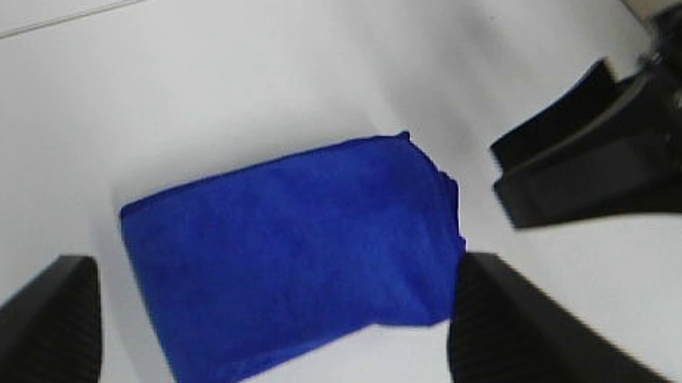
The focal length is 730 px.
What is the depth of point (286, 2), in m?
0.475
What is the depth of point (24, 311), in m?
0.095
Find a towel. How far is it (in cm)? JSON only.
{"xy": [286, 256], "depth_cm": 37.4}
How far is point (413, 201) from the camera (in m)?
0.404
